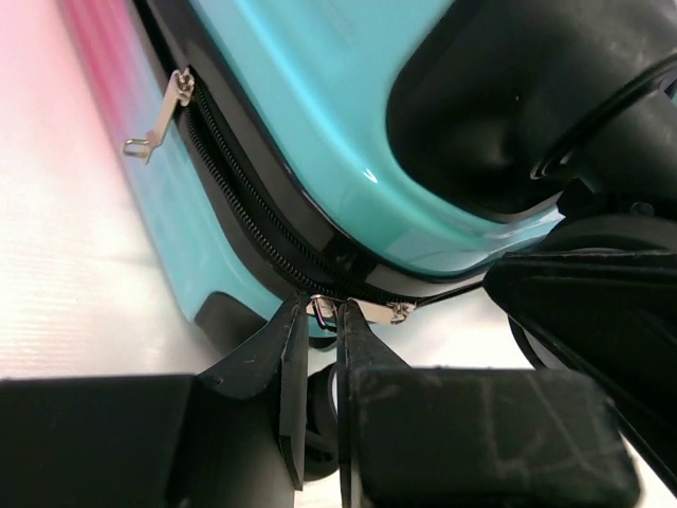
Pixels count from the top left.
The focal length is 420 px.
Operator: Report the depth value at the point at (215, 231).
Robot: About 180mm
Operator: What distance is the point at (341, 217) from the camera at?
Robot: About 137mm
Operator: What's the camera's distance to the point at (639, 279)?
Robot: About 84mm
Operator: What's the depth of the point at (543, 331) in this frame?
Robot: About 108mm
Operator: is the point at (405, 49) more distant from the lens than the point at (111, 311)
Yes or no?
Robot: No
